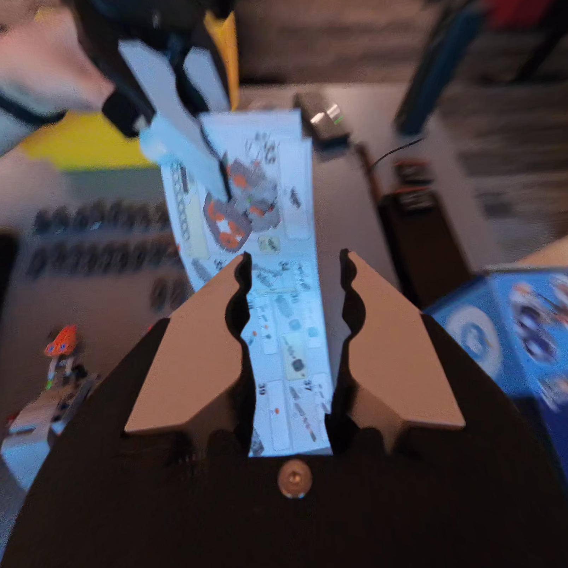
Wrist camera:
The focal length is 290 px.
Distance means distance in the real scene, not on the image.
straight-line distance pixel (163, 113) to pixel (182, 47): 0.06 meters
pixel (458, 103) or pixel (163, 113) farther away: pixel (458, 103)
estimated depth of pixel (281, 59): 1.74 meters
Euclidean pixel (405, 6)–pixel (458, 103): 1.07 meters
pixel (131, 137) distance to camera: 0.22 meters
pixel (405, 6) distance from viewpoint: 2.05 meters
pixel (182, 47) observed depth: 0.20 meters
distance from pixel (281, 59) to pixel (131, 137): 1.98 meters
